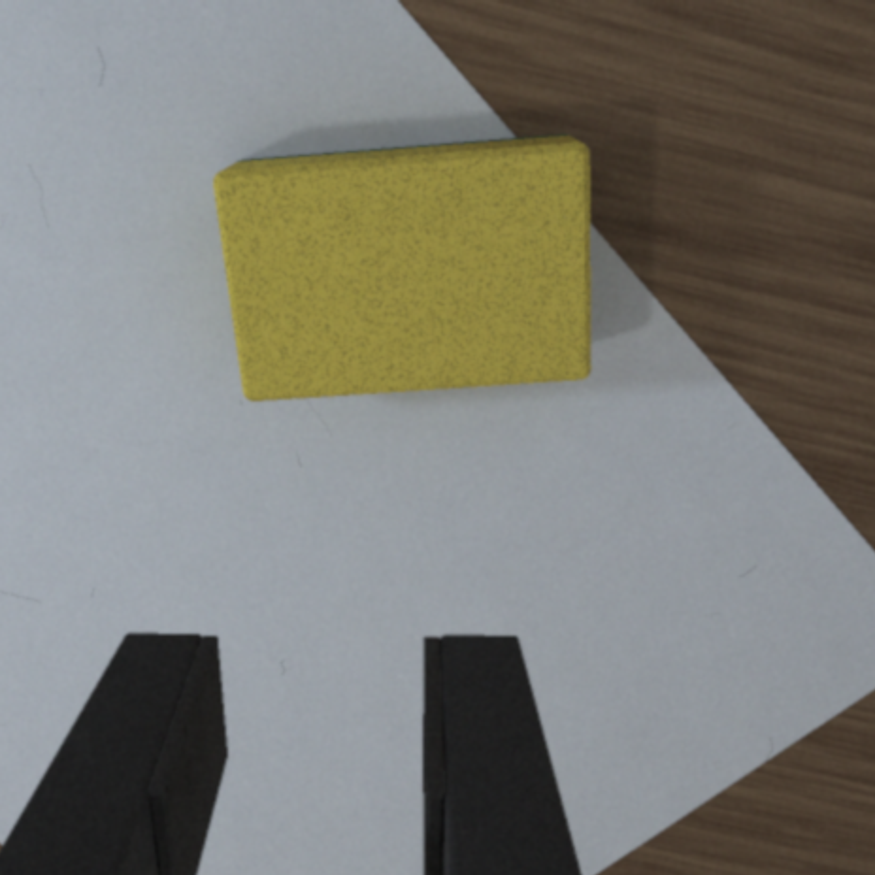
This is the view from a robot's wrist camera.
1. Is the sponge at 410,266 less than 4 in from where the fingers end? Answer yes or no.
No
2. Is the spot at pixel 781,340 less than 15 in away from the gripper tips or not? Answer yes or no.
Yes
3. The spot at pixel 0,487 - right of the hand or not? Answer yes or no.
No
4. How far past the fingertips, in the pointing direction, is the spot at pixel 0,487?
Roughly 9.5 in
